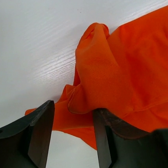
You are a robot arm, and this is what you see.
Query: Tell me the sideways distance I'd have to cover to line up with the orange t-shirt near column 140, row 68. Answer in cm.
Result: Right 10 cm
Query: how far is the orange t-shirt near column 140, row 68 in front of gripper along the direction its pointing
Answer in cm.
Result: 8 cm
